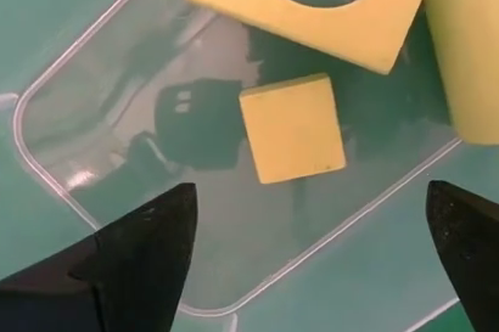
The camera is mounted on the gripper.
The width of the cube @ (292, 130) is 3.0 cm.
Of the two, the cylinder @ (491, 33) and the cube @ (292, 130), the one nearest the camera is the cylinder.
